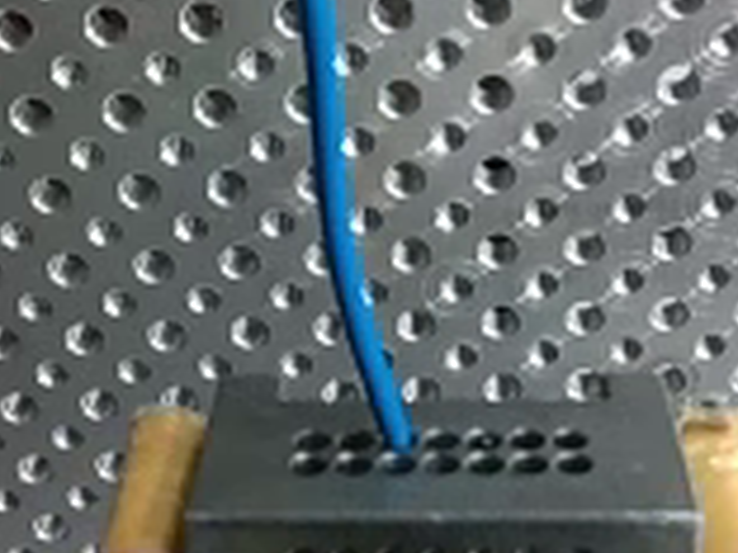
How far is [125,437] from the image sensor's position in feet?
1.183

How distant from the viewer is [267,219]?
0.327 meters

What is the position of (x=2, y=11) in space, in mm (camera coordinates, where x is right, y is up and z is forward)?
(-76, 55, 298)

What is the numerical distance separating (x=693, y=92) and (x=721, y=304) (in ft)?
0.181

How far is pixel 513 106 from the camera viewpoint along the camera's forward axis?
30.4cm

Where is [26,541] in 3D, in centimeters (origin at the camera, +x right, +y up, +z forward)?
(-9.0, -7.0, 38.1)

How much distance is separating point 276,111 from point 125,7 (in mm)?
38

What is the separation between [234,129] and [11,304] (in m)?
0.072

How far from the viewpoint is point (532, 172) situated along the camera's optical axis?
1.026ft

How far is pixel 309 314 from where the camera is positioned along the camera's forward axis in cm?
33.6

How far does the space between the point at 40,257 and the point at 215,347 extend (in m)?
0.046

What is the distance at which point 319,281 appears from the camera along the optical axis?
0.332 meters

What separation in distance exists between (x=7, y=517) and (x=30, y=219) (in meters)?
0.092

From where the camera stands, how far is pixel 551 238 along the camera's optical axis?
321 millimetres

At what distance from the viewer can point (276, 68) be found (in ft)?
0.991

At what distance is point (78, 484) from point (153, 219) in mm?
84

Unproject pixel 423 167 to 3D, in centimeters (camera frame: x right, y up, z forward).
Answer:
(1.2, 2.4, 31.3)

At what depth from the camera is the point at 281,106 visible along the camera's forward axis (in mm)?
307
